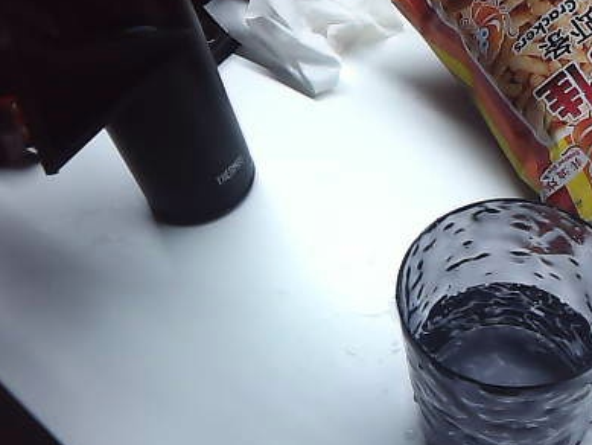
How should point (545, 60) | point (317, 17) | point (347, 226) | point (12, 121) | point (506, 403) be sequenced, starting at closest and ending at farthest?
point (506, 403) < point (12, 121) < point (545, 60) < point (347, 226) < point (317, 17)

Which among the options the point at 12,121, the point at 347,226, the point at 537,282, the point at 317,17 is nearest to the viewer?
the point at 537,282

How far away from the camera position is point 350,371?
32.1 centimetres

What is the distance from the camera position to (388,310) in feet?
1.108

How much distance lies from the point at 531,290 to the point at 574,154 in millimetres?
89

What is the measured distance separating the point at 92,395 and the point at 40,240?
11.5 cm

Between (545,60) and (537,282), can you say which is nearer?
(537,282)

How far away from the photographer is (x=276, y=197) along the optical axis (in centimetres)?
40.2

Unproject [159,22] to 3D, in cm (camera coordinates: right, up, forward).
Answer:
(-5.6, 8.3, 30.5)

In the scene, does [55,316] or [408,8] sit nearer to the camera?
[55,316]

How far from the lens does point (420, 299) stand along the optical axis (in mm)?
264

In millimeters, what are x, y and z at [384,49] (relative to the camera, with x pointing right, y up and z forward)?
(59, 116, 469)

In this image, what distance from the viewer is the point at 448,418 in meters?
0.236

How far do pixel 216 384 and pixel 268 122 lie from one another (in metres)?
0.181

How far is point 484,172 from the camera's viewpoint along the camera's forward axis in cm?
38.2

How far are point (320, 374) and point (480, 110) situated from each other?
0.176 metres

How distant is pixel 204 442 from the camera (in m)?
0.314

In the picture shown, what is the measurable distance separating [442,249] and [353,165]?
6.23 inches

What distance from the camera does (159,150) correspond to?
1.166 ft

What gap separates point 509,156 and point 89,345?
0.241 metres

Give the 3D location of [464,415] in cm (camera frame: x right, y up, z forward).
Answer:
(5.6, -6.5, 22.5)

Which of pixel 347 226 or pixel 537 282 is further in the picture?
pixel 347 226

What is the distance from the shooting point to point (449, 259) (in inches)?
10.35
